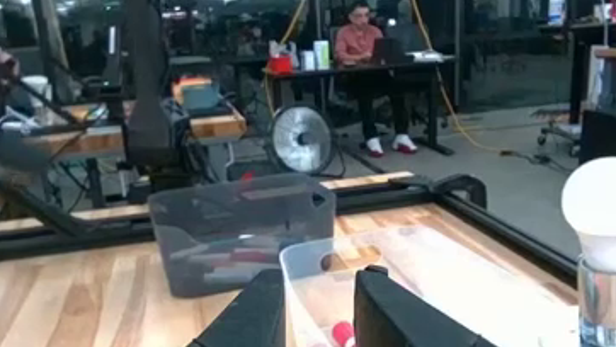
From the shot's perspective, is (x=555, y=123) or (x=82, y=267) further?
(x=555, y=123)

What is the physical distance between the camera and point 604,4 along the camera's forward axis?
364.8cm

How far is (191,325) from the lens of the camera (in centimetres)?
50.3

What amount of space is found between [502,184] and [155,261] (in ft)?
10.321

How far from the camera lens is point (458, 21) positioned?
439.8 cm

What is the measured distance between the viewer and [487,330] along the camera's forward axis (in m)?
0.466

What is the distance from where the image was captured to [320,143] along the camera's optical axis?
11.468 feet

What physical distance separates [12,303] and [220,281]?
22.7 centimetres

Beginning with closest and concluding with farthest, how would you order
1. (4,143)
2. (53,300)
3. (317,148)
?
(4,143) → (53,300) → (317,148)

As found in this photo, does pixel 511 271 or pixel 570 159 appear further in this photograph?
pixel 570 159

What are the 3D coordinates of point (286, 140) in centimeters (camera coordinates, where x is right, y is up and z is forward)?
(-13.8, 20.5, 347.9)

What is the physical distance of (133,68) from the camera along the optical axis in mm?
669

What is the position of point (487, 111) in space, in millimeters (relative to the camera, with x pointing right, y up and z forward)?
(1455, 502, 4629)

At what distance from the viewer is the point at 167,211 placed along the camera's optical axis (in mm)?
542

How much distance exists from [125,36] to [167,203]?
0.249 metres

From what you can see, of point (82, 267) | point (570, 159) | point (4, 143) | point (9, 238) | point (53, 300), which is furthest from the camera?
point (570, 159)

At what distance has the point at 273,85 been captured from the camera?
3.628 m

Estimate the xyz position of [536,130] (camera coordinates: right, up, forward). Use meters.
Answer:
(1.930, 0.363, 4.816)

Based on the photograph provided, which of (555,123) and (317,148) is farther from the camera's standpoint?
(555,123)

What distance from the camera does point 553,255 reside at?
22.86 inches

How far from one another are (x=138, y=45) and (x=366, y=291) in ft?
2.079

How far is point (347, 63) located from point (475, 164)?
3.819ft

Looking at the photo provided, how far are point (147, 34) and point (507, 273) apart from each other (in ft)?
1.604
